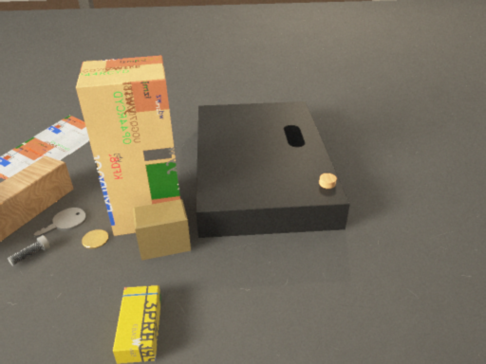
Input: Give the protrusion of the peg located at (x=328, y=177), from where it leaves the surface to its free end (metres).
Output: 0.006
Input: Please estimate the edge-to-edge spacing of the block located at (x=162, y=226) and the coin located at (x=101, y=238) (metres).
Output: 0.027
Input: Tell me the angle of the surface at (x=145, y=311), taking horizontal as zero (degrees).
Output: 0
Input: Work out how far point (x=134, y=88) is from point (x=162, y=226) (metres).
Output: 0.108
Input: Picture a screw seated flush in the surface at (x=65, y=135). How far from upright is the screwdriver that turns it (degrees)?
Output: 13
